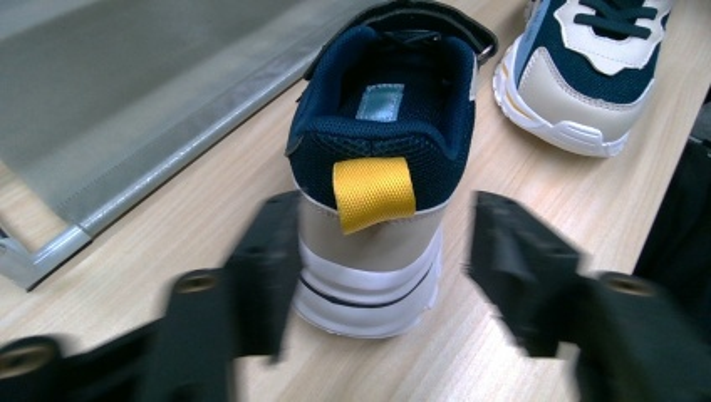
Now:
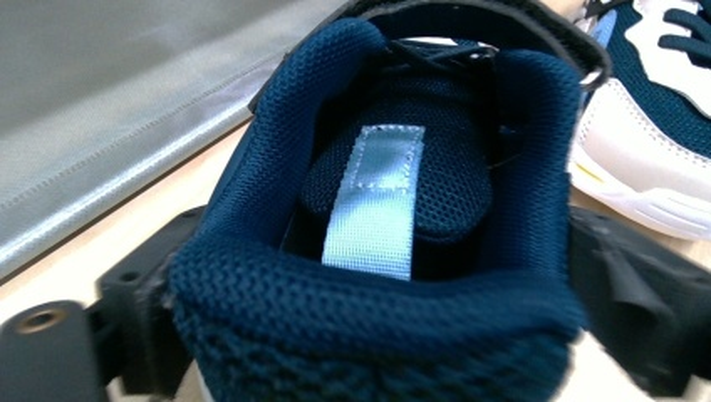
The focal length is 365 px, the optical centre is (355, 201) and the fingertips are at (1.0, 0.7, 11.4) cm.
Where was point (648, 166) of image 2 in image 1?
[558, 106]
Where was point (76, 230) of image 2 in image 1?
[186, 164]
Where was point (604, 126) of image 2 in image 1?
[535, 81]
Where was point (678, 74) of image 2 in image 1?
[584, 41]
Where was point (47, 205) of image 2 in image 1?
[167, 148]
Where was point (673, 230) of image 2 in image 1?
[576, 149]
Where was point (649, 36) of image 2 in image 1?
[569, 15]
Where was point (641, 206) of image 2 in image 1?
[555, 134]
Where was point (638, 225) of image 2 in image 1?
[556, 147]
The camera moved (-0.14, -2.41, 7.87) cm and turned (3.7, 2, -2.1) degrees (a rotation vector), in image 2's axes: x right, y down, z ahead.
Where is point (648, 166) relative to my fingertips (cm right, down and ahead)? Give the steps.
Same point in image 1: (558, 106)
Lens distortion: small
With the camera's turn undone = (558, 106) rotated by (-3.7, -2, 2.1) degrees = (542, 139)
Disparity in x = 542 − 648 = -106 px
Pixels from centre = 542 − 355 = 187 px
Depth = (focal length × move right − pixels from centre × move ahead) / disparity = (365 × (-0.14) − 187 × 7.87) / (-106) = (-51.1 − 1471.69) / (-106) = -1522.79 / (-106) = 14.4 cm
Right of the camera = (x − centre x) × depth / focal length = (648 − 355) × 14.4 / 365 = 11.6 cm
Down from the camera = (y − centre y) × depth / focal length = (166 − 201) × 14.4 / 365 = -1.4 cm
From the fingertips = (right, down, depth) − fingertips = (11.6, -1.4, 14.4) − (1.0, 0.7, 11.4) = (10.6, -2.1, 3.0) cm
If I closed now, would that point be between the fingertips? no
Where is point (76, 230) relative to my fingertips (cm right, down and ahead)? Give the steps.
Same point in image 1: (186, 164)
Lens distortion: small
With the camera's turn undone = (186, 164) rotated by (-3.7, -2, 2.1) degrees = (172, 181)
Disparity in x = 172 − 76 = 96 px
Pixels from centre = 172 − 355 = -183 px
Depth = (focal length × move right − pixels from centre × move ahead) / disparity = (365 × (-0.14) − (-183) × 7.87) / 96 = (-51.1 − (-1440.21)) / 96 = 1389.11 / 96 = 14.5 cm
Right of the camera = (x − centre x) × depth / focal length = (76 − 355) × 14.5 / 365 = -11.1 cm
Down from the camera = (y − centre y) × depth / focal length = (230 − 201) × 14.5 / 365 = 1.2 cm
From the fingertips = (right, down, depth) − fingertips = (-11.1, 1.2, 14.5) − (1.0, 0.7, 11.4) = (-12.1, 0.5, 3.1) cm
If I closed now, would that point be between the fingertips? no
